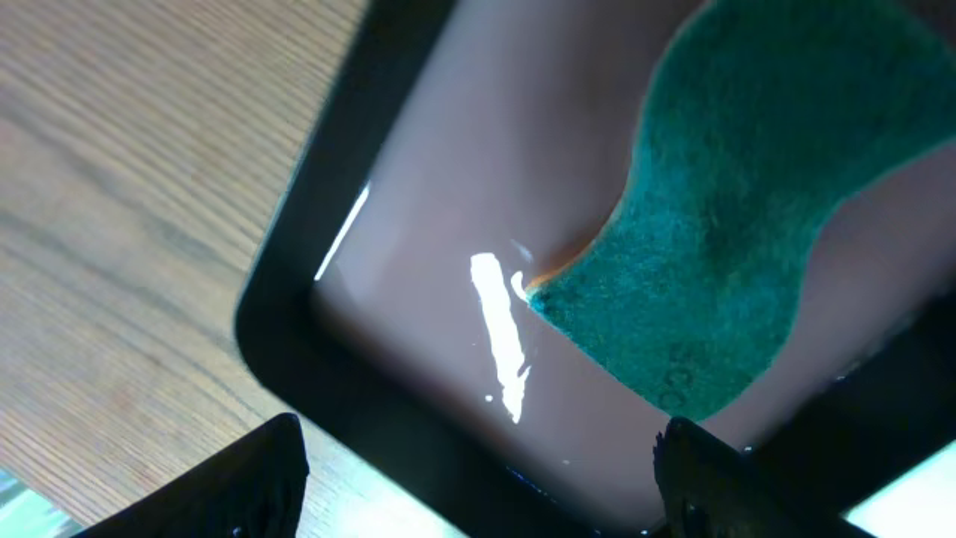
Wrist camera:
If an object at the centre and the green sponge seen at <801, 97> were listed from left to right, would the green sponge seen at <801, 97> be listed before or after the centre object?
After

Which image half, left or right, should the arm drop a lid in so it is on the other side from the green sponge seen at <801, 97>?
Left

